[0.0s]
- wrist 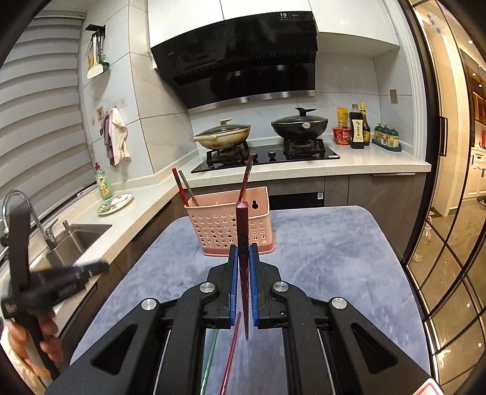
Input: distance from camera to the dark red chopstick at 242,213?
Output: About 10 cm
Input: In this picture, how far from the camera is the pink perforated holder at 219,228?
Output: About 42 cm
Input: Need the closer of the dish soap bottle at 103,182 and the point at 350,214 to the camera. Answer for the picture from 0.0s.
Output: The point at 350,214
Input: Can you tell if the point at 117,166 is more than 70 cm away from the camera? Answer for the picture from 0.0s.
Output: Yes
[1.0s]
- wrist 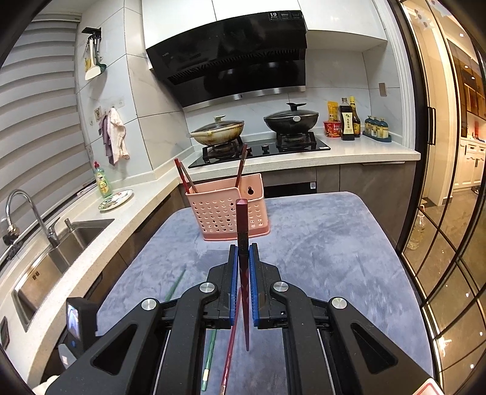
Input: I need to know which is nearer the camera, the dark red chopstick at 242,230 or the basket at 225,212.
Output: The dark red chopstick
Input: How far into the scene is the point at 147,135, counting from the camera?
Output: About 86 cm
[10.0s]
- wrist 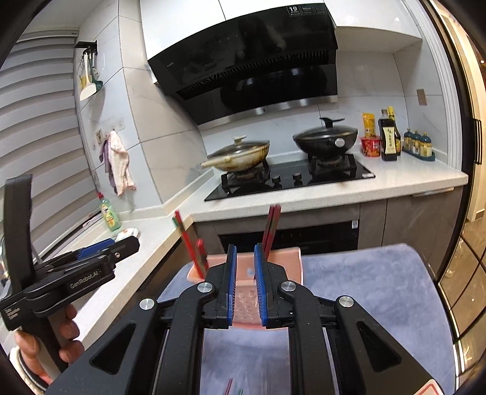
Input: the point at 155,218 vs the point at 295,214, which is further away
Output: The point at 155,218
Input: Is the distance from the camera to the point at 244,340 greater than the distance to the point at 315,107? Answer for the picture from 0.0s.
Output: No
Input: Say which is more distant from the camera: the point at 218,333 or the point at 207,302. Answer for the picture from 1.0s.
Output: The point at 218,333
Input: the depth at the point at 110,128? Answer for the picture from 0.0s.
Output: About 74 cm
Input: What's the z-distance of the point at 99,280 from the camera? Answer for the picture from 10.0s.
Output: About 10 cm
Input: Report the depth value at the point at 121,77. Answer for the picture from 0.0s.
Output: About 65 cm
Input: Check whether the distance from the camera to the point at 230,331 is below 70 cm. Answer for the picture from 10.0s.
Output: Yes
